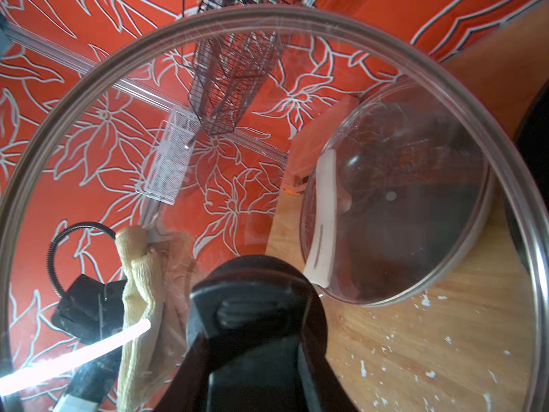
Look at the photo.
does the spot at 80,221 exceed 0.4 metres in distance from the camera Yes.
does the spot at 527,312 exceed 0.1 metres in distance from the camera Yes.
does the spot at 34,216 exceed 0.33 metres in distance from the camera Yes.
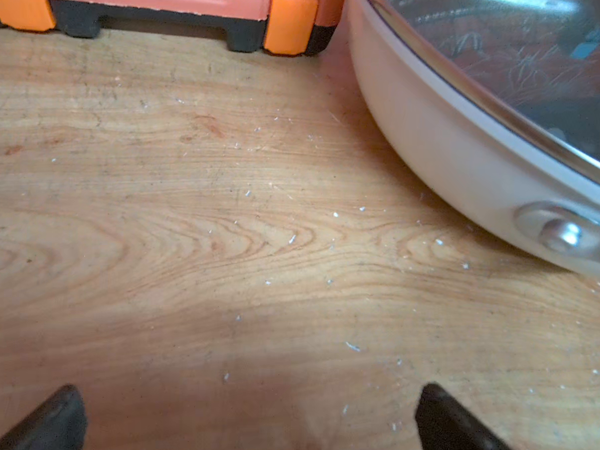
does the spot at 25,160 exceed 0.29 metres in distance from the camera No.
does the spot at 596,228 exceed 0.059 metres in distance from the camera Yes.
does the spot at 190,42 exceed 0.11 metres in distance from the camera Yes.
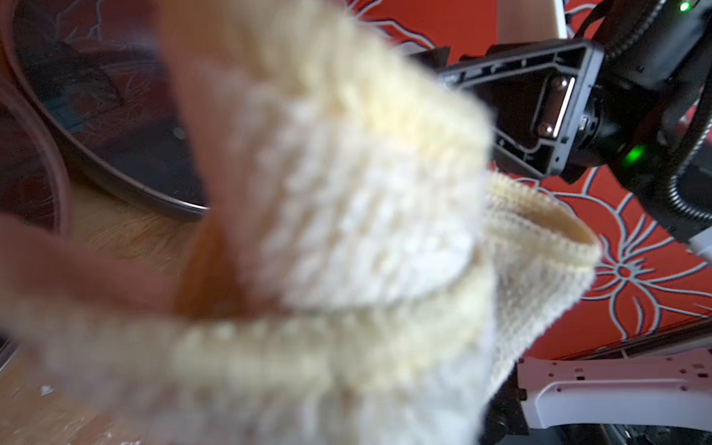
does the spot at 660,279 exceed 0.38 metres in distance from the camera Yes.
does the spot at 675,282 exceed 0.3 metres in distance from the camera Yes.
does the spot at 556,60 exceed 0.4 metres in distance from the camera No.
